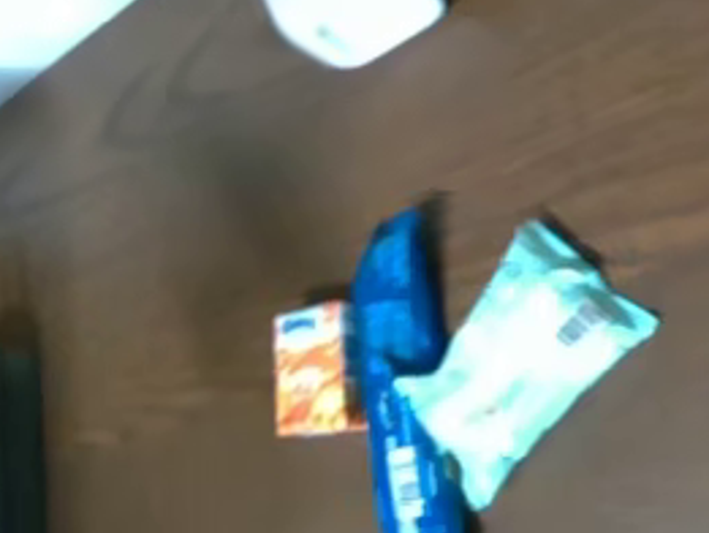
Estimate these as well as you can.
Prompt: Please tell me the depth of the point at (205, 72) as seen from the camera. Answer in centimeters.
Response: 68.2

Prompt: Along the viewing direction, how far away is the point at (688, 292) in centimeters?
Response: 39.1

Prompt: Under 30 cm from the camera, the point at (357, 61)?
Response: no

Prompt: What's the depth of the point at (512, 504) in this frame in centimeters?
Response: 44.0

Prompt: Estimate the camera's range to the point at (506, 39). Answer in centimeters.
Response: 48.9

